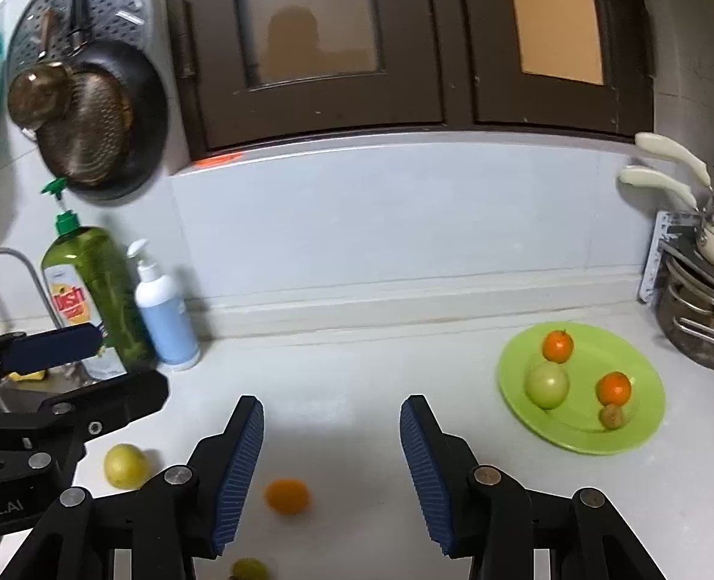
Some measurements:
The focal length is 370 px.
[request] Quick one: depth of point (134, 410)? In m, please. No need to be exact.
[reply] 0.11 meters.
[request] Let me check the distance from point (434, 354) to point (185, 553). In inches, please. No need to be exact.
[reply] 17 inches.
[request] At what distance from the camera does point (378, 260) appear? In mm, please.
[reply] 498 millimeters.
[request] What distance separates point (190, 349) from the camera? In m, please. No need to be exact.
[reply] 0.47 meters.
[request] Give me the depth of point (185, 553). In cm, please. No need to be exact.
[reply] 5 centimeters.
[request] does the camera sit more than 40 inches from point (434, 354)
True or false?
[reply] False.
